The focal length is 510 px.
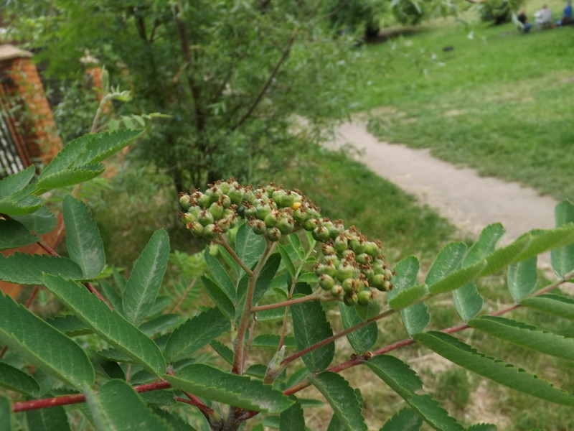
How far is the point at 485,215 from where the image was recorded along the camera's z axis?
193 inches

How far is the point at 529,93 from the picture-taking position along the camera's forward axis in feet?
29.8

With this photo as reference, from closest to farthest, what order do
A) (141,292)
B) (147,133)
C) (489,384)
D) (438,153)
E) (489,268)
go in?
1. (489,268)
2. (141,292)
3. (489,384)
4. (147,133)
5. (438,153)

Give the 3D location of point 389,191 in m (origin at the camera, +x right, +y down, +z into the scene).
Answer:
(1.13, -0.27, 5.64)

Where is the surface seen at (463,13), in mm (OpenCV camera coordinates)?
(1052, -1202, 3037)

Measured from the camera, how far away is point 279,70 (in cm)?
404

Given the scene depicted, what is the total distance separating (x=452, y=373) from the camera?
110 inches

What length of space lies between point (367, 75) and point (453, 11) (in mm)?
1173

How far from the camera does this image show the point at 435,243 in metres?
4.34

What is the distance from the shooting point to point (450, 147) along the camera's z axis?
22.8 ft

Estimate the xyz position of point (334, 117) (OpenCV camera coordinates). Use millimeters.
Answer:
(387, -794, 4137)

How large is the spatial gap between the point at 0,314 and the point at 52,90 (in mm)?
4062

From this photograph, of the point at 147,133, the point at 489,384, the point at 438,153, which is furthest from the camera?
the point at 438,153

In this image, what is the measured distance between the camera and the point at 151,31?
13.3 ft

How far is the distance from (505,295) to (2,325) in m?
3.55

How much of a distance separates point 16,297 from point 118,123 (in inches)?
103

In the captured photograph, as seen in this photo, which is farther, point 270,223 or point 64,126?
point 64,126

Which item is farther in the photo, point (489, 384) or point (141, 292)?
point (489, 384)

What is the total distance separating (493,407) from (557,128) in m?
5.44

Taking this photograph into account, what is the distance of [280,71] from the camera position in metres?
4.05

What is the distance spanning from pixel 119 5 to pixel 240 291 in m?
3.51

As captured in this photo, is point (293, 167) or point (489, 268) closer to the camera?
point (489, 268)

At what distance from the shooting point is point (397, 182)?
6.07 meters
